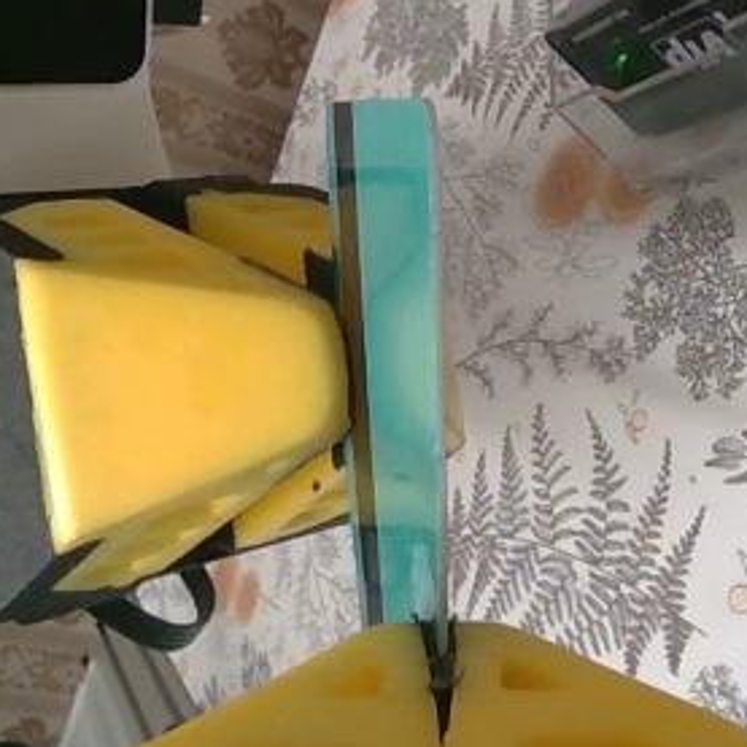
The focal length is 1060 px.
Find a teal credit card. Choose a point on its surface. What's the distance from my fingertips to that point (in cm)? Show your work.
Where the fingertips would meet: pixel (441, 678), depth ≈ 9.3 cm
Teal credit card: pixel (381, 155), depth ≈ 8.2 cm
Ahead = object depth − fingertip depth = 8.2 − 9.3 = -1.1 cm
Right of the fingertips ≈ -0.5 cm
Down from the fingertips ≈ -4.5 cm
Total distance = √(ahead² + right² + down²) = √((-1.1)² + (-0.5)² + (-4.5)²) = 4.7 cm
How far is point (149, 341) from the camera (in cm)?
11.6
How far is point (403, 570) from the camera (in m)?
0.086
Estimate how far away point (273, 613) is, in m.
0.542
